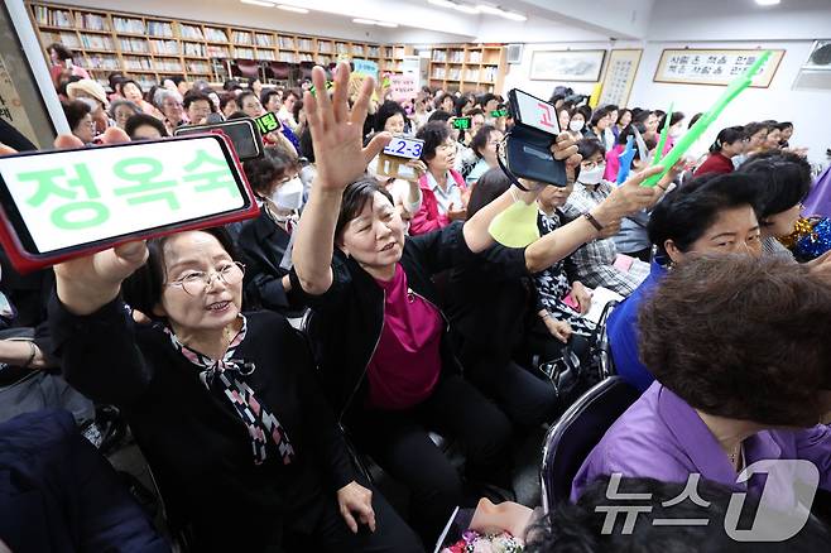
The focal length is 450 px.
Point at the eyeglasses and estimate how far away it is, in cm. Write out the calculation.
Pixel: (206, 278)
Edge pixels: (166, 284), (244, 269)
Size in the image = sqrt((244 - 166)^2 + (284 - 269)^2) = 79 px
Actual size: about 14.4 cm
Distance = focal length * actual size / size in the image = 450 * 14.4 / 79 = 82.0 cm
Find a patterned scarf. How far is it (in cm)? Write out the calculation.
Pixel: (240, 395)
Edge pixels: (167, 327), (289, 462)
Size in the image = sqrt((289 - 167)^2 + (462 - 327)^2) = 182 px
Actual size: about 35.8 cm
Distance = focal length * actual size / size in the image = 450 * 35.8 / 182 = 88.5 cm
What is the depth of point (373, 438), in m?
1.19
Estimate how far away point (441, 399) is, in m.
1.28
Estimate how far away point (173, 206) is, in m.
0.54
